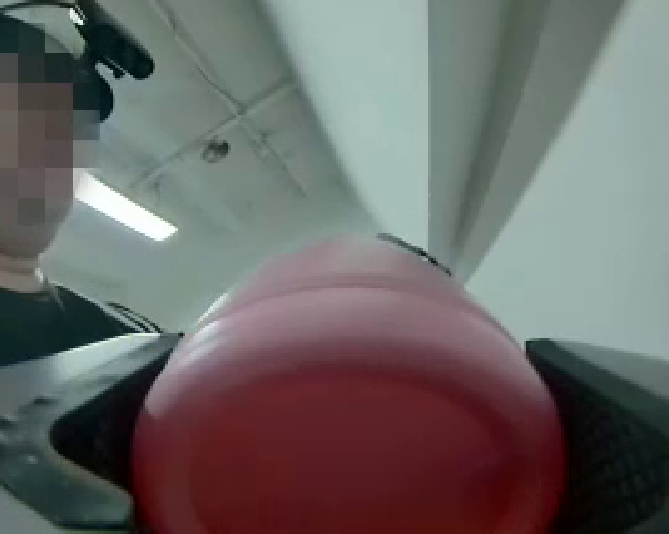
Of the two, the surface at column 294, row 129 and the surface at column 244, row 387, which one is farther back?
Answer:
surface at column 294, row 129
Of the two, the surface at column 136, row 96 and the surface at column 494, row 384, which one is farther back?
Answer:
surface at column 136, row 96
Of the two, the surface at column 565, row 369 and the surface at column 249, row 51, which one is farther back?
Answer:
surface at column 249, row 51
